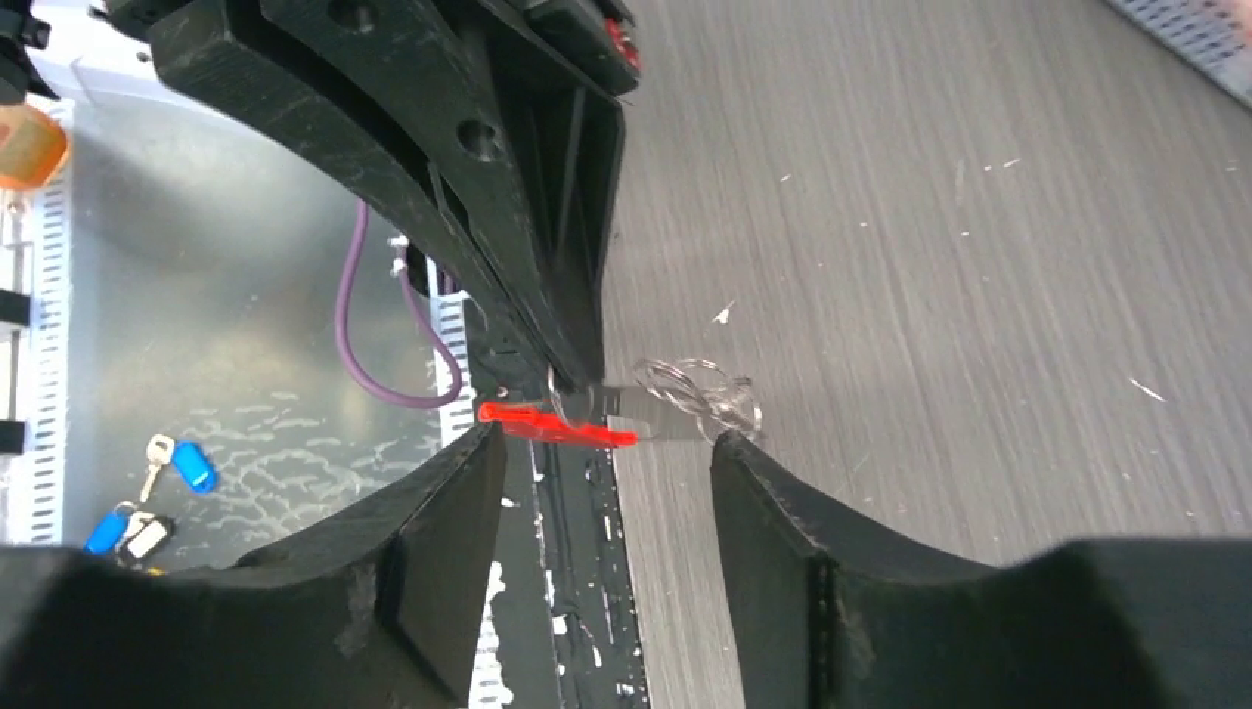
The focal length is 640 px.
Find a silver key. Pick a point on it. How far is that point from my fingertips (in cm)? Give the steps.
Where the fingertips would meet: at (605, 440), depth ≈ 14.9 cm
Silver key: at (158, 451), depth ≈ 52.2 cm
Forward = object depth - fingertip depth = 52.2 - 14.9 = 37.3 cm
Right of the fingertips ≈ -37.6 cm
Down from the fingertips ≈ 5.5 cm
Distance = sqrt(forward^2 + right^2 + down^2) = sqrt(37.3^2 + (-37.6)^2 + 5.5^2) = 53.2 cm
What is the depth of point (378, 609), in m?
0.07
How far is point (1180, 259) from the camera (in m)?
0.45
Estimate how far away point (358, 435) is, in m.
0.50
